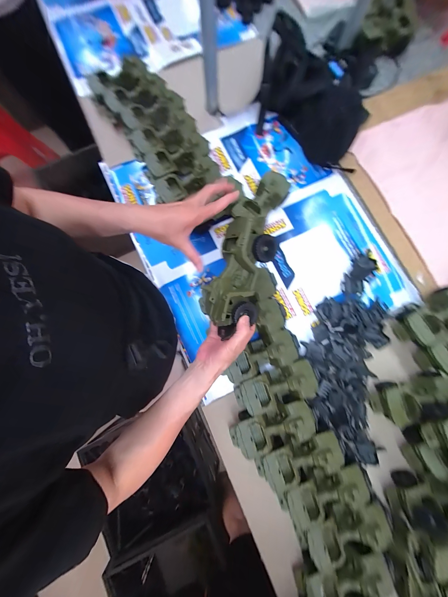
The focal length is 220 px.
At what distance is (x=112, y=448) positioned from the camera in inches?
12.43

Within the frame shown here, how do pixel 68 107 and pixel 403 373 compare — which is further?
pixel 68 107

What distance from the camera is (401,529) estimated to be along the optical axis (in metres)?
0.451

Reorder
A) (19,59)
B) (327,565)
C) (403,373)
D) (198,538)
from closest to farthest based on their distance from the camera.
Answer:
1. (327,565)
2. (403,373)
3. (19,59)
4. (198,538)

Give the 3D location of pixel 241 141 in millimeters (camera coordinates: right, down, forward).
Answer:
(54, -474, 652)

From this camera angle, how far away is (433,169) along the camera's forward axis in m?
0.627

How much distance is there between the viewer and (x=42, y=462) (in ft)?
0.580

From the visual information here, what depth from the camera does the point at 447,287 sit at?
0.544m

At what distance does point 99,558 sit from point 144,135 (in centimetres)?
203.1

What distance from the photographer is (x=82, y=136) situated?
100.5 cm

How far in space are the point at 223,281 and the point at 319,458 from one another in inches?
16.54

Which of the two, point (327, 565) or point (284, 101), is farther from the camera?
point (284, 101)

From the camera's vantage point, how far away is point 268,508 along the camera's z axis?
0.605m

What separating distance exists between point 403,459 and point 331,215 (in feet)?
2.098

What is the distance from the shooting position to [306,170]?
2.128ft

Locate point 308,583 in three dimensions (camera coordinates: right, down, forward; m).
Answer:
(0.166, 0.559, 0.425)

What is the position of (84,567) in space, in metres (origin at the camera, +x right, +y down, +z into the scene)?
(-0.745, 1.435, 1.162)

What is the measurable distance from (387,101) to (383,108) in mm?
18

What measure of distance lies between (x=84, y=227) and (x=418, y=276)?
791 mm

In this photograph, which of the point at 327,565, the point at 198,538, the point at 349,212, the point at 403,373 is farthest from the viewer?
the point at 198,538

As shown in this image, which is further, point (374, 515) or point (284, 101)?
point (284, 101)

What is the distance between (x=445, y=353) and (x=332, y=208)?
45.0 cm

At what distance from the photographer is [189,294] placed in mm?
587
